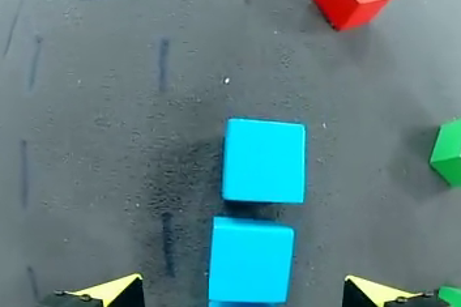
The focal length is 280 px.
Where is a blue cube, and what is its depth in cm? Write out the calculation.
Location: (263, 150)
Edges: (262, 202), (267, 121)
Span in pixels = sqrt((267 - 262)^2 + (202 - 121)^2) = 81 px
Physical span: about 3.0 cm
Depth = focal length * physical span / span in pixels = 280 * 3.0 / 81 = 10.4 cm
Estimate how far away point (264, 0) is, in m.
0.136
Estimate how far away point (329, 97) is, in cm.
13.6
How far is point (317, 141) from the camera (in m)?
0.133
